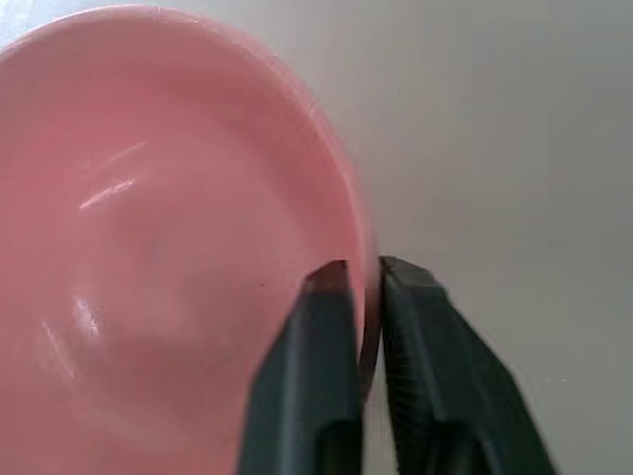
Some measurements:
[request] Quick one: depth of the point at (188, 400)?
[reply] around 5.4 inches
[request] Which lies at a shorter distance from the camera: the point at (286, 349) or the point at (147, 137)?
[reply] the point at (286, 349)
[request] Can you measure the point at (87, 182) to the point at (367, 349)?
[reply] around 4.1 inches
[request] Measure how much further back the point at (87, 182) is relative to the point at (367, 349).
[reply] around 2.3 inches
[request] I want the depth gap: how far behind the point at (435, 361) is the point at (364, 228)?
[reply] around 0.9 inches
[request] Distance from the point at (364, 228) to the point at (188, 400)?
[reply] around 3.2 inches
